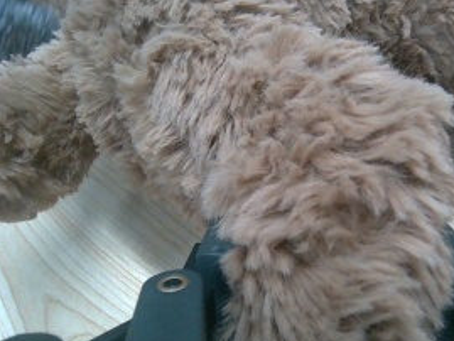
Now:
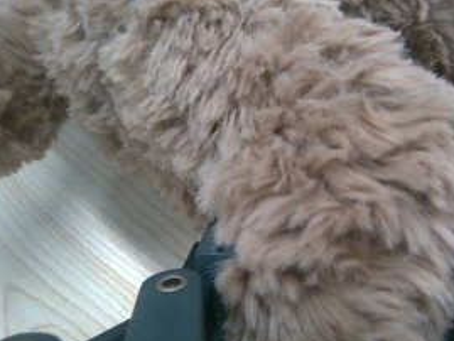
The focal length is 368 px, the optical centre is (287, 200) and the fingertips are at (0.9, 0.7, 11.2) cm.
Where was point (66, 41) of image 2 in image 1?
[90, 89]
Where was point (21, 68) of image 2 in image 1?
[52, 115]
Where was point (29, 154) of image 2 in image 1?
[63, 190]
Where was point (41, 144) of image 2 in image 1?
[72, 180]
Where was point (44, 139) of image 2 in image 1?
[75, 175]
